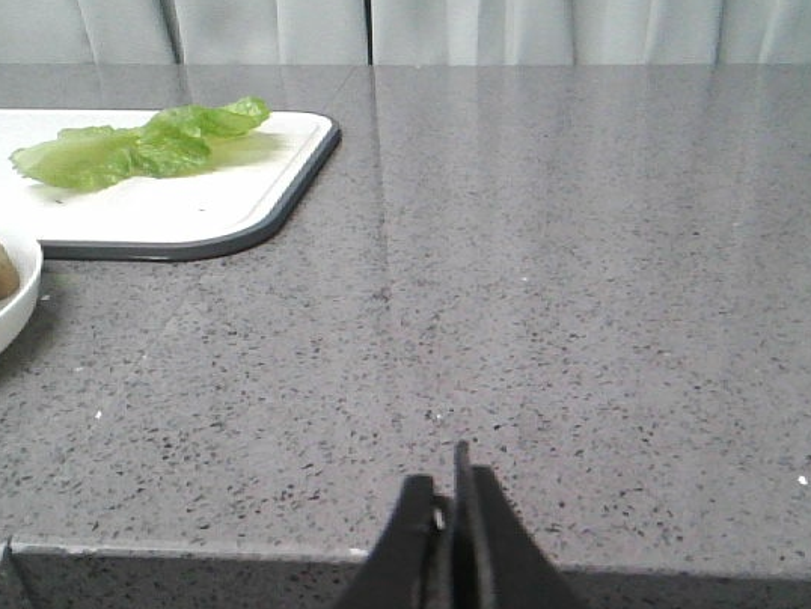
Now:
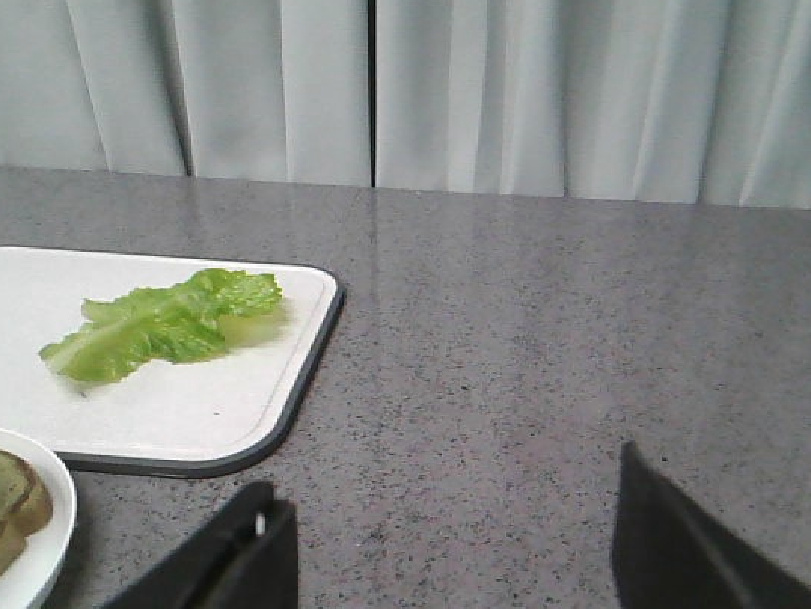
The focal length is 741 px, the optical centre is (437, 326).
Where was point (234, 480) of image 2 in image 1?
[222, 262]
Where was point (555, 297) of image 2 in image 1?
[567, 130]
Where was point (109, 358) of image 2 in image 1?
[87, 170]
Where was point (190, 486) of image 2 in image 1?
[174, 267]
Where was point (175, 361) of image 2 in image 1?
[158, 176]
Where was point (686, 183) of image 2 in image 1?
[702, 43]
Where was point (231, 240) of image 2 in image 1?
[221, 102]
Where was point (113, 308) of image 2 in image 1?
[92, 131]
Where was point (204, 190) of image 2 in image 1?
[193, 72]
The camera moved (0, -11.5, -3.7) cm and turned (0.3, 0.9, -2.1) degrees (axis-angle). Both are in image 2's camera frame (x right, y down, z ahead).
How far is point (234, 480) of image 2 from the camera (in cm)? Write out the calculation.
Match in image 1: (222, 262)
Lens distortion: small
With the camera's turn undone = (222, 262) rotated by (-0.3, -0.9, 2.1) degrees = (212, 258)
Disparity in y = 258 - 480 = -222 px
Pixels from centre = 258 - 326 = -68 px
Depth = (focal length · move down - pixels from centre · move ahead) / disparity = (741 · (-11.5) - (-68) · (-3.7)) / (-222) = (-8521.5 - 251.6) / (-222) = -8773.1 / (-222) = 39.5 cm
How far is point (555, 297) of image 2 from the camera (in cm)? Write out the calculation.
Match in image 1: (567, 130)
Lens distortion: small
With the camera's turn undone = (567, 130) rotated by (-0.3, -0.9, 2.1) degrees = (562, 139)
Disparity in y = 139 - 297 = -158 px
Pixels from centre = 139 - 326 = -187 px
Depth = (focal length · move down - pixels from centre · move ahead) / disparity = (741 · (-11.5) - (-187) · (-3.7)) / (-158) = (-8521.5 - 691.9) / (-158) = -9213.4 / (-158) = 58.3 cm
